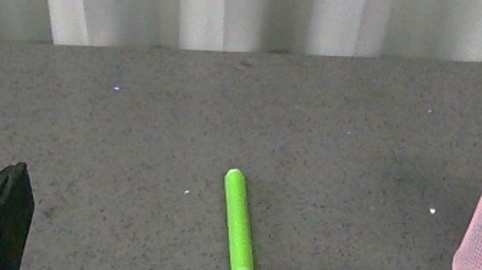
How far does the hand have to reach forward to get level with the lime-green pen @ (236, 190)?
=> About 26.5 cm
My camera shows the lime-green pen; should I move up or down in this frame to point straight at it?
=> Down
